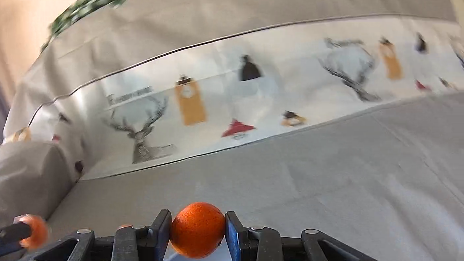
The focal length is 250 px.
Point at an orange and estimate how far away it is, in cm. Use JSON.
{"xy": [197, 228], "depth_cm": 12.3}
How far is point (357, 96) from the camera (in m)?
0.54
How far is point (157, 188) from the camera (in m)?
0.49
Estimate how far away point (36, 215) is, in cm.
42.4
